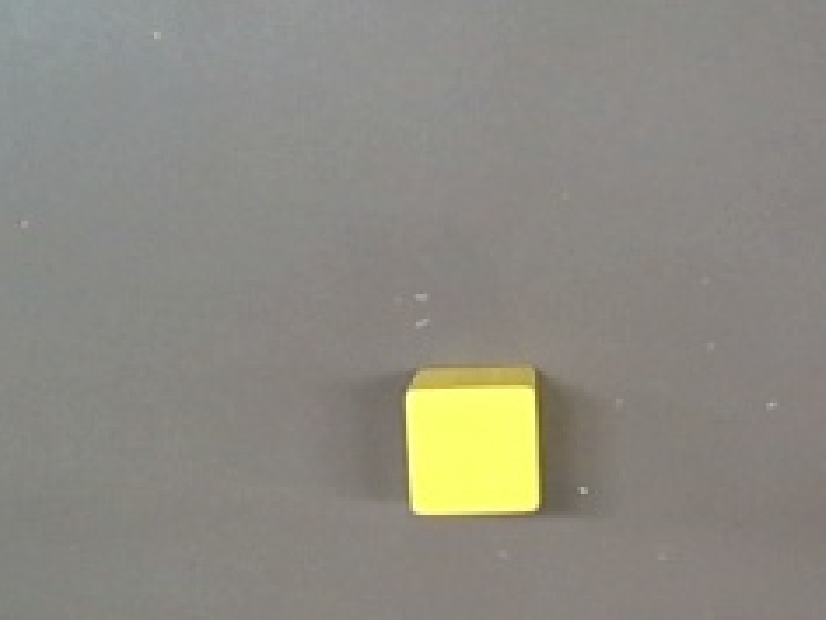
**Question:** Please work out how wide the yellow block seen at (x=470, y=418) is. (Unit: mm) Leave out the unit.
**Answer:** 49

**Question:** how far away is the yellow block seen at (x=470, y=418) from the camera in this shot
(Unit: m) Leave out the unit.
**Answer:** 0.514

